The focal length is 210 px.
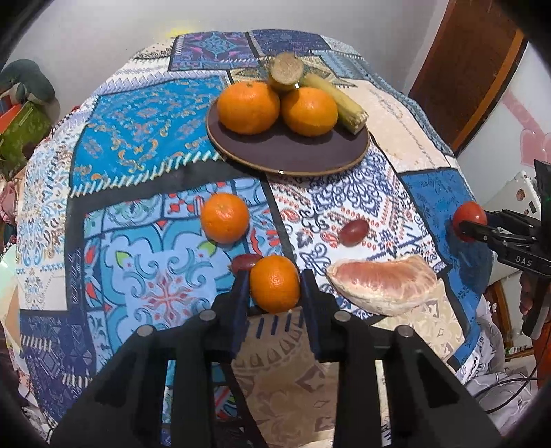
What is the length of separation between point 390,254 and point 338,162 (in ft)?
0.34

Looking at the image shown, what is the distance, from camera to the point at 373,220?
186 mm

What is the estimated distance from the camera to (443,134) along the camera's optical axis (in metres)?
1.32

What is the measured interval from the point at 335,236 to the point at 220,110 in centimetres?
16.8

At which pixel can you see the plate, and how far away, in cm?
(289, 151), 21.6 cm

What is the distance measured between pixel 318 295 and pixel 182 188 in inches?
5.99

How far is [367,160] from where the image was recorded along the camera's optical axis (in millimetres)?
226

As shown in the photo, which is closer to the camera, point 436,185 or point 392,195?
point 392,195

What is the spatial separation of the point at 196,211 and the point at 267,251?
0.07 meters

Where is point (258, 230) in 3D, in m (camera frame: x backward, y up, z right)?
(-0.171, -0.006, -0.014)

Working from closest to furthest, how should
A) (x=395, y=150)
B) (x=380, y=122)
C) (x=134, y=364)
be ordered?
1. (x=134, y=364)
2. (x=395, y=150)
3. (x=380, y=122)

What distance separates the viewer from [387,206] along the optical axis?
0.20m

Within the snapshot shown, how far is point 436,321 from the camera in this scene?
133 mm

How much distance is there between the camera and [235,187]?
0.610 feet

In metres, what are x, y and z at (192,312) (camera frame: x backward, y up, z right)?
(-0.128, -0.062, -0.058)

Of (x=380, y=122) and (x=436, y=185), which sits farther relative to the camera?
(x=380, y=122)

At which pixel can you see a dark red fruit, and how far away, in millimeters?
(245,262), 143 millimeters

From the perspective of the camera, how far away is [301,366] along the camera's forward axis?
0.11 metres

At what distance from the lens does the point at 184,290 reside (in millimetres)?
135
